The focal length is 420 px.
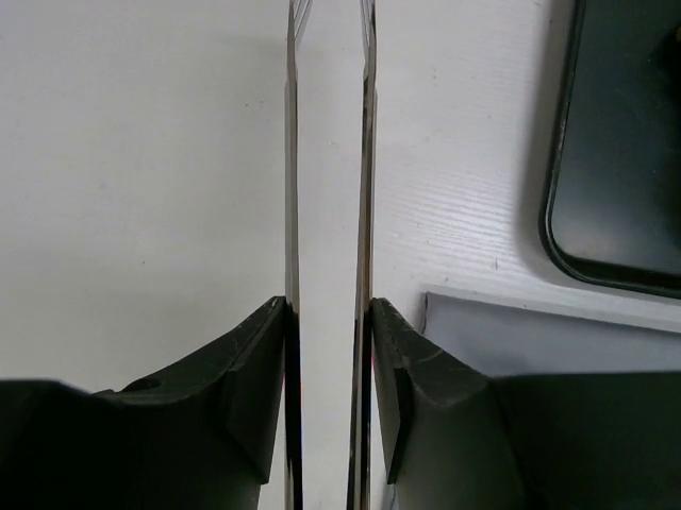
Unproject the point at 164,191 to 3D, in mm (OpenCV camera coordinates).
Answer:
(-117, -45, 271)

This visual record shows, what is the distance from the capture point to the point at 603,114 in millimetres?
274

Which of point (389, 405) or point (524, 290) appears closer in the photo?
point (389, 405)

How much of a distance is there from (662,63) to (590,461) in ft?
1.125

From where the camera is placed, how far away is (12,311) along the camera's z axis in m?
0.270

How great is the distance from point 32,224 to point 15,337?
75 millimetres

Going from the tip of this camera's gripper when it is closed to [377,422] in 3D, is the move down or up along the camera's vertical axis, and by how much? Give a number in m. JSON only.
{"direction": "down", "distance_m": 0.088}

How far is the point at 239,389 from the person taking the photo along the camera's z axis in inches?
3.36

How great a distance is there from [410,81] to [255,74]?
102 mm

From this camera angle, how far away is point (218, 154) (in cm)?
27.2

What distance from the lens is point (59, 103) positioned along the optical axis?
0.893 feet

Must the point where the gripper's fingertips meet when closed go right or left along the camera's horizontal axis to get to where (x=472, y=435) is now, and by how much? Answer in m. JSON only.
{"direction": "right", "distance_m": 0.019}

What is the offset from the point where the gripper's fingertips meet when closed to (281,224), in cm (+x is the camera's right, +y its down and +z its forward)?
(-3.5, -4.0, 12.2)

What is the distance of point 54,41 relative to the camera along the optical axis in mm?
273

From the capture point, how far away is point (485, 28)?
0.895 feet

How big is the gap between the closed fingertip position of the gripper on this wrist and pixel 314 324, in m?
0.124

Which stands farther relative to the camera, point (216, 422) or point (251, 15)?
point (251, 15)

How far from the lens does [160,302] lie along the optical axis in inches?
10.65

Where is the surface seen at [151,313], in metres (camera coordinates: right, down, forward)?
(-0.125, 0.035, 0.271)

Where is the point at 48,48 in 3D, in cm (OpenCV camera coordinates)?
(-19.5, -14.1, 27.3)

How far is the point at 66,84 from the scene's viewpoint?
0.272 m

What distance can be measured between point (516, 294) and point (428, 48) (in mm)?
172

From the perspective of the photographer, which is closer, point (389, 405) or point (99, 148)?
point (389, 405)

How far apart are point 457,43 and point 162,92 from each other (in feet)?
0.647

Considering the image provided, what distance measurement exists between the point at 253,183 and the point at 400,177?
9.6 centimetres
